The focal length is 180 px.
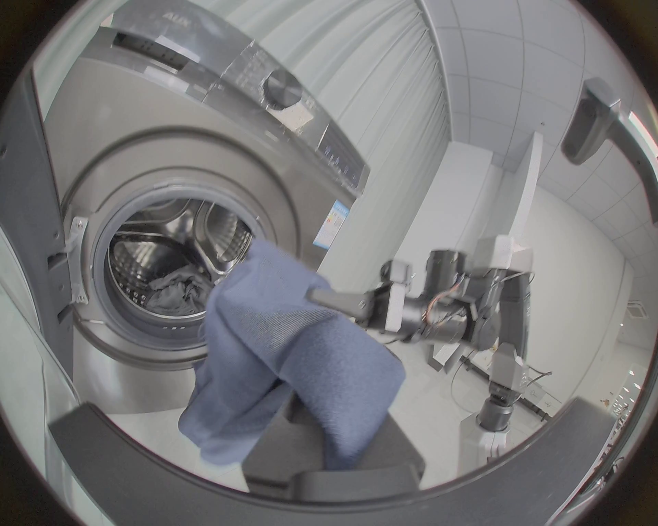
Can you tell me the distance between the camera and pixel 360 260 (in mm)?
1848

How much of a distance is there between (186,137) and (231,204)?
11.6 cm

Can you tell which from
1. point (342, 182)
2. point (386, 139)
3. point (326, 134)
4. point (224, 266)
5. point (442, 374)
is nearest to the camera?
point (326, 134)

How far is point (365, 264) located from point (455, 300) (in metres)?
1.791

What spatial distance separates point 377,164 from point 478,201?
1978mm

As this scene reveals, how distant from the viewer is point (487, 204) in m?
1.983

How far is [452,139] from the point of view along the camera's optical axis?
218.3 centimetres

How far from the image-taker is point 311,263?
0.440 meters

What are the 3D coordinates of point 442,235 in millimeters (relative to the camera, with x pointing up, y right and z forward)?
(375, 1610, 2254)

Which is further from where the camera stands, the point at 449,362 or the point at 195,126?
the point at 449,362

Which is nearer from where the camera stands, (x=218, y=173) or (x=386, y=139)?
(x=218, y=173)

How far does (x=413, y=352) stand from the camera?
1.618 metres

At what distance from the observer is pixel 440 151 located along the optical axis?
207.6 centimetres

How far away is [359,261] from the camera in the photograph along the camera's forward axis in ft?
6.091

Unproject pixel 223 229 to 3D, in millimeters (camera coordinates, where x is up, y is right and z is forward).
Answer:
(103, -340, 518)

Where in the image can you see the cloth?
[288, 343]

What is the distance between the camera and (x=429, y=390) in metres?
1.109

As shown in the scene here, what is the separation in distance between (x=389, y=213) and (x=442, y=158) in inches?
65.53
